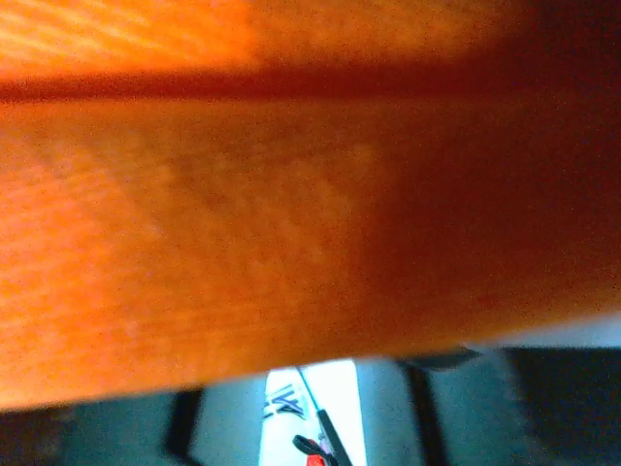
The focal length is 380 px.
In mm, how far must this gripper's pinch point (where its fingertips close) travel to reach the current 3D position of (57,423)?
120

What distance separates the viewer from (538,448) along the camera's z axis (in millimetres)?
29

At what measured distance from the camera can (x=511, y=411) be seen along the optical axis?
0.031m

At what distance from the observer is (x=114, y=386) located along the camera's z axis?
1.26 inches

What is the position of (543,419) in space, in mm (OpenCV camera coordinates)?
(18, 15, 30)

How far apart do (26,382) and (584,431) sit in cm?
4.7

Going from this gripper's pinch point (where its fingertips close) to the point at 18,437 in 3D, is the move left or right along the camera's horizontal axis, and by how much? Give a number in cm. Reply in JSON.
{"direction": "left", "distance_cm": 2.3}

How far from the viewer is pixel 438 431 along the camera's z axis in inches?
1.61

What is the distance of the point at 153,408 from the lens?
3.8cm

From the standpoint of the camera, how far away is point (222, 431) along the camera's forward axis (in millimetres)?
59

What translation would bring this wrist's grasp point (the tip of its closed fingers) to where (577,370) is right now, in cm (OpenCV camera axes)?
(2.4, -0.5, -11.7)

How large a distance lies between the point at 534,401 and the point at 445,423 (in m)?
0.010

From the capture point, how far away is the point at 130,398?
0.033 meters

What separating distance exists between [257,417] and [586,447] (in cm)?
6.3

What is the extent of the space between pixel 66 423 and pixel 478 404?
35 millimetres

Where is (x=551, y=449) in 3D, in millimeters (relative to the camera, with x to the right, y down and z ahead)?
(18, 17, 29)

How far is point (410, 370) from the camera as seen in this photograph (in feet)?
0.137

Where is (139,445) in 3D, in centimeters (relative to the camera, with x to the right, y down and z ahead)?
(-1.6, 2.0, 3.5)

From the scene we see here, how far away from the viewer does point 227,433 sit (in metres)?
0.061
